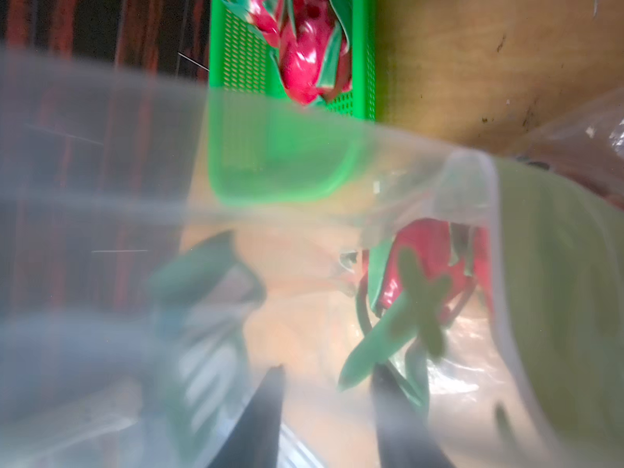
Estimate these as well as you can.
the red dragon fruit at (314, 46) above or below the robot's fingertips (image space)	above
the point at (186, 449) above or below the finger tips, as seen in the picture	below
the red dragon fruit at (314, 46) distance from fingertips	11.7 inches
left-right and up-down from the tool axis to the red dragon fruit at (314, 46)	left 0.4 inches, then up 5.1 inches
